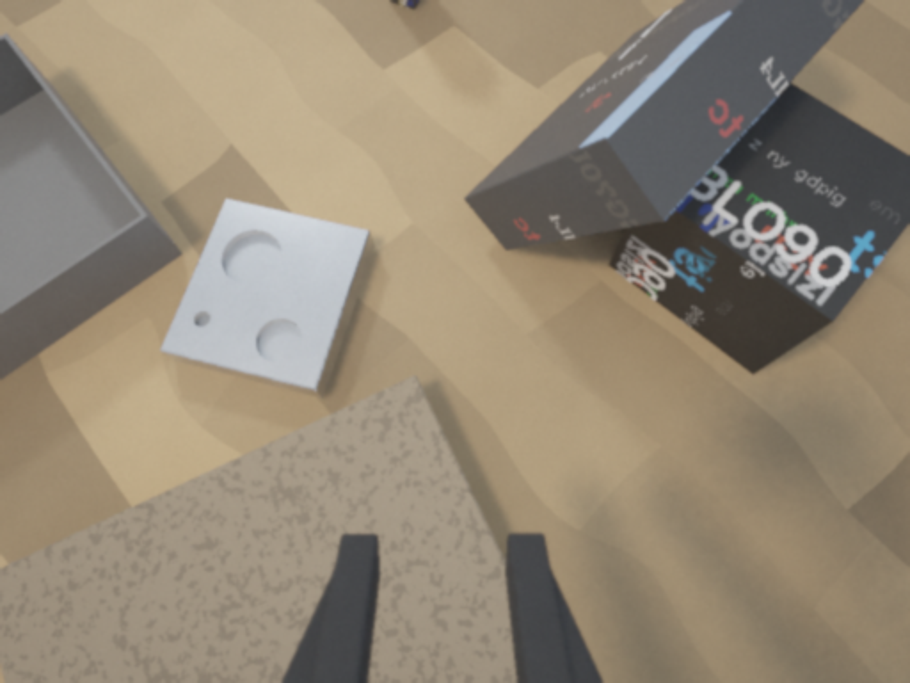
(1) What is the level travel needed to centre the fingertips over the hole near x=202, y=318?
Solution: about 5 inches
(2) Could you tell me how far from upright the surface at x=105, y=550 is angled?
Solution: about 90 degrees
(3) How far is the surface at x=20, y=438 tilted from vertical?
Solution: about 90 degrees
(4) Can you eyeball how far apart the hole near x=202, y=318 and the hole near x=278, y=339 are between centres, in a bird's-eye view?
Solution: about 1 inch
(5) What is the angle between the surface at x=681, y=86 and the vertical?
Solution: about 58 degrees
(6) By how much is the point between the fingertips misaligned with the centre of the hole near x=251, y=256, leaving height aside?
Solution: about 5 inches
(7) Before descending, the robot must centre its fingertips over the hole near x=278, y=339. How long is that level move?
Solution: about 4 inches
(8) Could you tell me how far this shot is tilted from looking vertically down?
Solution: about 19 degrees
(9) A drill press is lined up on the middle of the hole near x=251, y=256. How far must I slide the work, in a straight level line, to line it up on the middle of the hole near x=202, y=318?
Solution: about 1 inch
